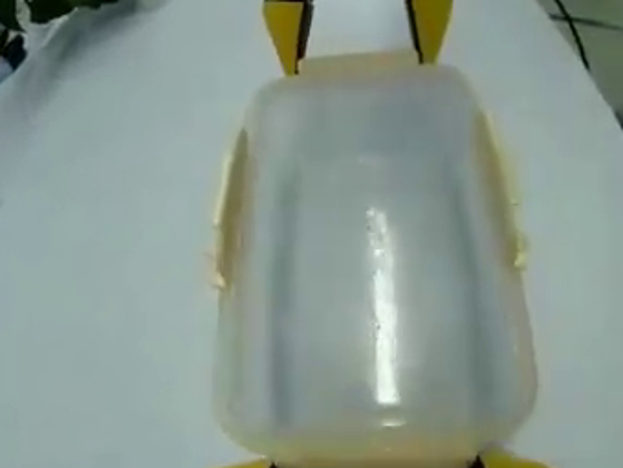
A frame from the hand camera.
The depth of the spot at (517, 59) exceeds that of the spot at (81, 467) by 91 millimeters.
The photo places the white table at (54, 316) at a depth of 240 millimeters.
Straight-line distance, the white table at (54, 316) to the spot at (464, 28): 417 millimeters.
From where the picture was taken, the spot at (535, 63) is about 270 millimeters away.
The photo places the spot at (332, 30) at a depth of 329 millimeters.
Between the spot at (184, 232) and the spot at (464, 28), the one closer to the camera is the spot at (184, 232).
